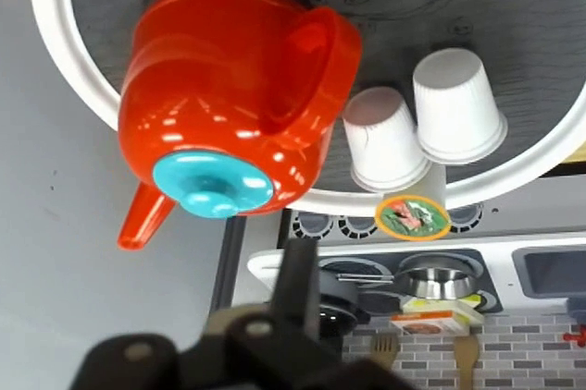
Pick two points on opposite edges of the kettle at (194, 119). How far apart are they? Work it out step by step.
True span ≈ 9.6 cm
Edge pixels: (120, 103), (327, 148)
Span in the image = √((327 − 120)² + (148 − 103)²) = 212 px
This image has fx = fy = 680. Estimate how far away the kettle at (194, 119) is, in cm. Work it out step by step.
Distance from the camera = focal length × true span ÷ span in the image = 680 × 9.6 ÷ 212 = 30.8 cm
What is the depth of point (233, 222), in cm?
142.0
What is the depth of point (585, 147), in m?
0.72
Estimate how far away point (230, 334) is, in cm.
11.4
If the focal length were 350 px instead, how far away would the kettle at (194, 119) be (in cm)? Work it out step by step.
Distance from the camera = focal length × true span ÷ span in the image = 350 × 9.6 ÷ 212 = 15.8 cm
